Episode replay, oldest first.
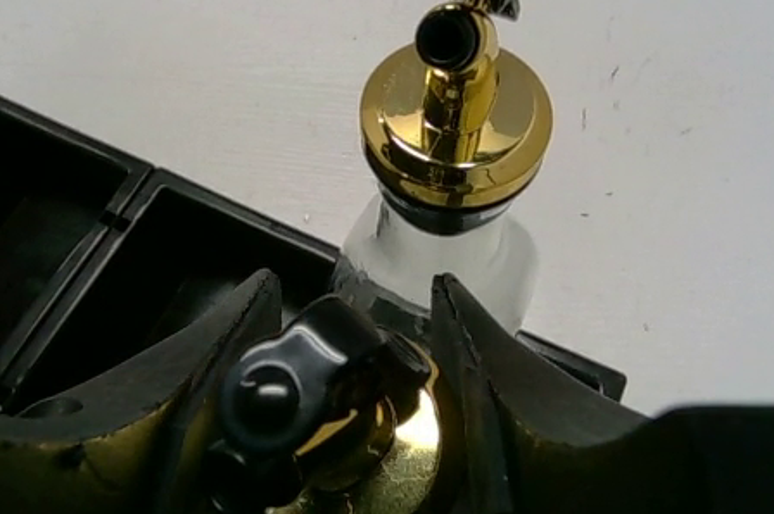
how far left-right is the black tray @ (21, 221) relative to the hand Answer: Left: 0.216 m.
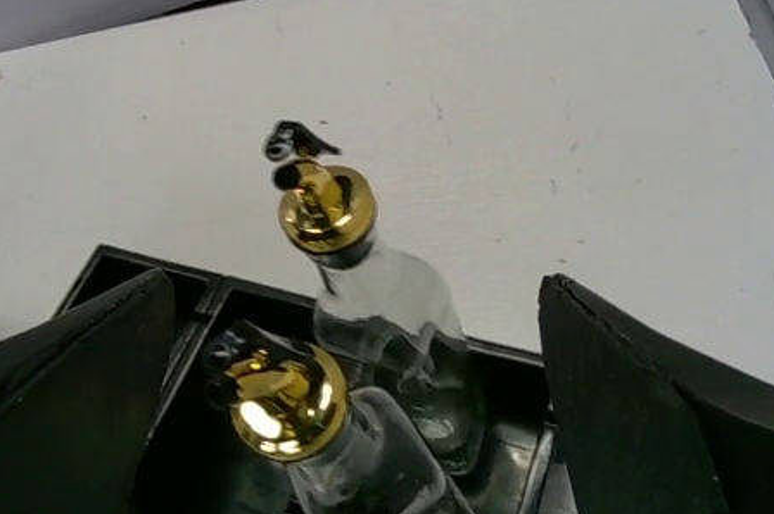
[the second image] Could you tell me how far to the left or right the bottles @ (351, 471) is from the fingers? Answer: Left: 0.005 m.
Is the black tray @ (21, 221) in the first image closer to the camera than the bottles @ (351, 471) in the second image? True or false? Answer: False.
